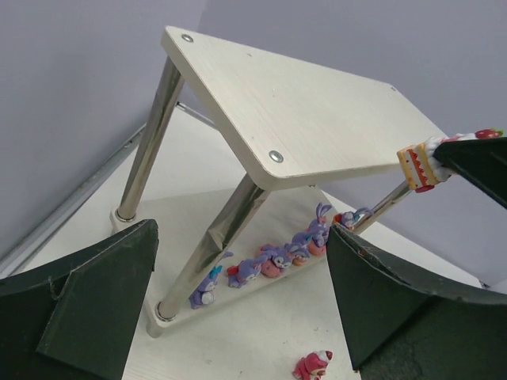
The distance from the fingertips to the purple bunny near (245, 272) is 31.6 cm.
